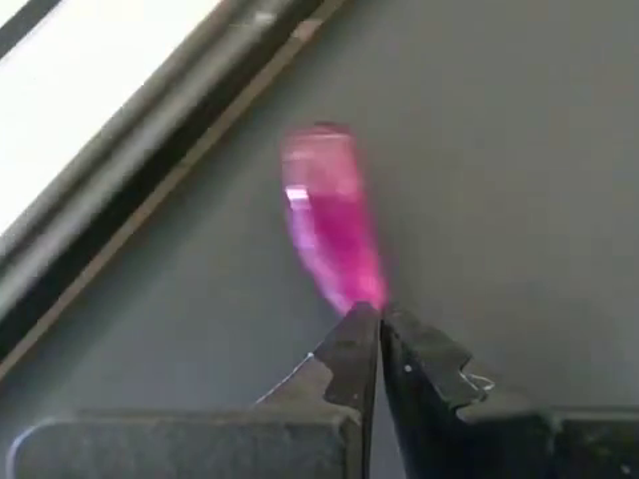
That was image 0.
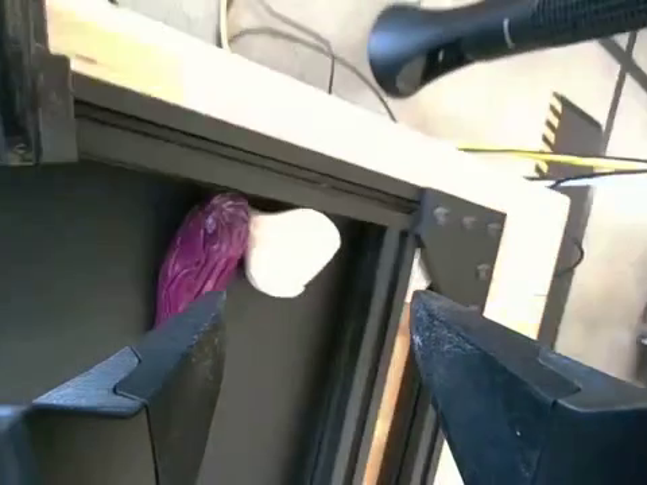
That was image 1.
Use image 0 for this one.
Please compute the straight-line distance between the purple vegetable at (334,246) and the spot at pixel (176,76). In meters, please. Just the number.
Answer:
0.067
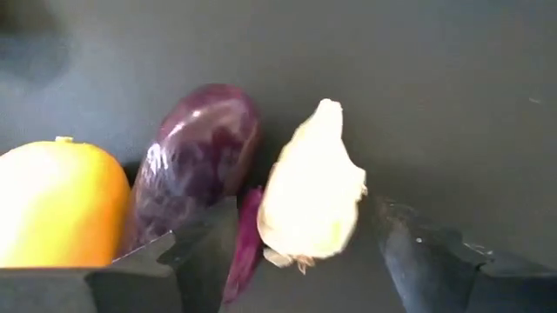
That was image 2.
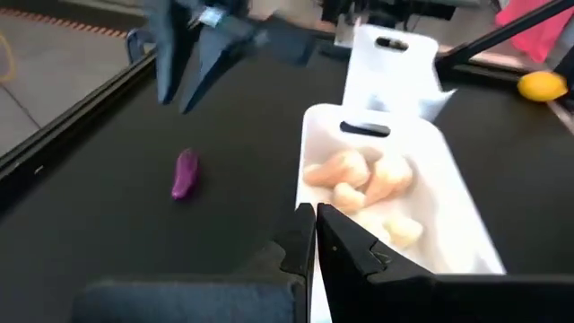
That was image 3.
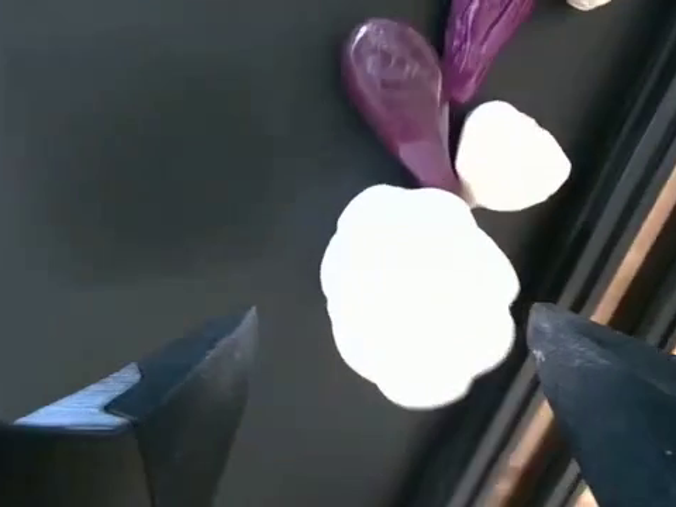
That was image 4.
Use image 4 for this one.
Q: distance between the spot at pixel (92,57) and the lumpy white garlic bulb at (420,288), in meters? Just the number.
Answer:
0.111
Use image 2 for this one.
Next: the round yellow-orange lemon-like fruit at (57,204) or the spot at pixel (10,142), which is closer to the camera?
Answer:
round yellow-orange lemon-like fruit at (57,204)
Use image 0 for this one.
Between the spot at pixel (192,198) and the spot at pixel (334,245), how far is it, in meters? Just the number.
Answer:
0.048
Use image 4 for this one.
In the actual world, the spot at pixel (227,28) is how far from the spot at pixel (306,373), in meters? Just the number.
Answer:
0.123
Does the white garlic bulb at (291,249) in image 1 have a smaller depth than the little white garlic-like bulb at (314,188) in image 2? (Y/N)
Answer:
N
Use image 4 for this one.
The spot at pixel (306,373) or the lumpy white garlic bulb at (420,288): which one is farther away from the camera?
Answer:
spot at pixel (306,373)
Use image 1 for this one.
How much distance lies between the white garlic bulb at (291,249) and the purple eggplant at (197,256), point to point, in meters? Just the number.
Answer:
0.033
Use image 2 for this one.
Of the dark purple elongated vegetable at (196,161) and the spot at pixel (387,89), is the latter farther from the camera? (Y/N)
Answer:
Y
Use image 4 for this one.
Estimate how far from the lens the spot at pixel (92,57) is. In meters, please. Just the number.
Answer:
0.128
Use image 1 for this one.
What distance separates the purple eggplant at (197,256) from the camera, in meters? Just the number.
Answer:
0.149
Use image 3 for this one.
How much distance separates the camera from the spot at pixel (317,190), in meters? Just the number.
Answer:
0.309
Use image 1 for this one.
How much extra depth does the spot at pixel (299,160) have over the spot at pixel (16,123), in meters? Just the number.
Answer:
0.060
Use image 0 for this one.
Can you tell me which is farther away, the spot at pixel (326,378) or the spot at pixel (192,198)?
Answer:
spot at pixel (192,198)
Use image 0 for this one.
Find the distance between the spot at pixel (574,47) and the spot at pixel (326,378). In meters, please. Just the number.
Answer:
0.124
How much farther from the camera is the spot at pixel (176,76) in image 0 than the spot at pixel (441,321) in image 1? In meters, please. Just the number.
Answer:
0.033
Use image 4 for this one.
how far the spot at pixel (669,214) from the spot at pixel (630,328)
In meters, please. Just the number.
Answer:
0.052
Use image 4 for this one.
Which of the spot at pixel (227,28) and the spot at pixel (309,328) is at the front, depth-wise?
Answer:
spot at pixel (227,28)
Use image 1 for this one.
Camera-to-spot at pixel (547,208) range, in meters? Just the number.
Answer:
0.317
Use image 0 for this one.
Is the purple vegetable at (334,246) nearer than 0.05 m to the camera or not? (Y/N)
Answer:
N
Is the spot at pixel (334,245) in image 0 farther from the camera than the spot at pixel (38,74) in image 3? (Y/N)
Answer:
N
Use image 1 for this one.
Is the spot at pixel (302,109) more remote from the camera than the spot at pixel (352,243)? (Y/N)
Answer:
N
